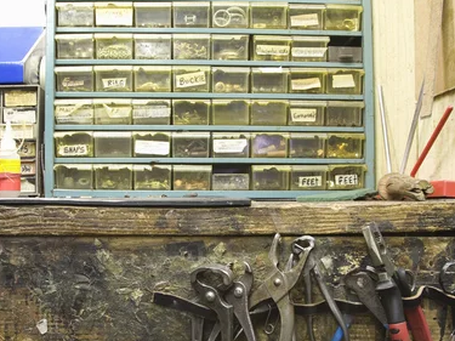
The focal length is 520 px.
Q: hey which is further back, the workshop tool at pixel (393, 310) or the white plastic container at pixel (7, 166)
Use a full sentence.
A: Of the workshop tool at pixel (393, 310) and the white plastic container at pixel (7, 166), the one farther from the camera is the white plastic container.
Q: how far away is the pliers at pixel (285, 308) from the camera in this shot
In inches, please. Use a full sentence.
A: The camera is separated from the pliers at pixel (285, 308) by 25 in.
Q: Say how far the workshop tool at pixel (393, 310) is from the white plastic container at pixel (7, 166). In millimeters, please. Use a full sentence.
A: In the real scene, the workshop tool at pixel (393, 310) and the white plastic container at pixel (7, 166) are separated by 674 mm, point to point.
